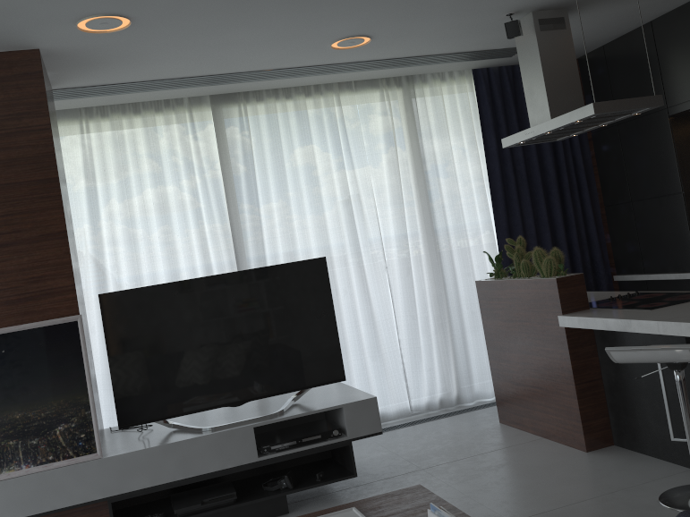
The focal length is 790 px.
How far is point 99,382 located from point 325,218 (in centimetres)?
193

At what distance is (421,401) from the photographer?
5.97 metres

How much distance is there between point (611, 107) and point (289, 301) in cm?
203

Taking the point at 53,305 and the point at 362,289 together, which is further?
the point at 362,289

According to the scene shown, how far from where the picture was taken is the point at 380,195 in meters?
5.95

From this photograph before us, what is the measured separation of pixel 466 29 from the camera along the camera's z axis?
4884 millimetres

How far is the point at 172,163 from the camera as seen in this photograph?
558cm

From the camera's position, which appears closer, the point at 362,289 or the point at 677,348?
the point at 677,348

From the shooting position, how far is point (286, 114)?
5764 mm

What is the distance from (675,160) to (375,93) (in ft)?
7.27

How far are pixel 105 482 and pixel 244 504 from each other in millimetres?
695

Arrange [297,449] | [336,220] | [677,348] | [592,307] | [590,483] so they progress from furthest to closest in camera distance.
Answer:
[336,220] > [592,307] > [297,449] > [590,483] > [677,348]

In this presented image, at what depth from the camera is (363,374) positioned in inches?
230

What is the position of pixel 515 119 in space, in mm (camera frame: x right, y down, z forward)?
(1354, -1102, 6200)

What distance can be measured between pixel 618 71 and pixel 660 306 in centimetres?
255

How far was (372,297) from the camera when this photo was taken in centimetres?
593

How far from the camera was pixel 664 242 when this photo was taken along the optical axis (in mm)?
5736

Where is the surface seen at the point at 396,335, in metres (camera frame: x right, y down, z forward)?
(0.39, 0.58, 5.94)

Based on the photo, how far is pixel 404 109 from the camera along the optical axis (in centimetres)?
608

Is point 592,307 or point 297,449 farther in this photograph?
point 592,307

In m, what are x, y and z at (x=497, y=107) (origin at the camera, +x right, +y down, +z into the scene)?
(1.20, -1.19, 6.19)

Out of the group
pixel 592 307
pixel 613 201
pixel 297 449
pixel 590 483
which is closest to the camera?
pixel 590 483

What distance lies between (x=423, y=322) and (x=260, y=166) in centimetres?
169
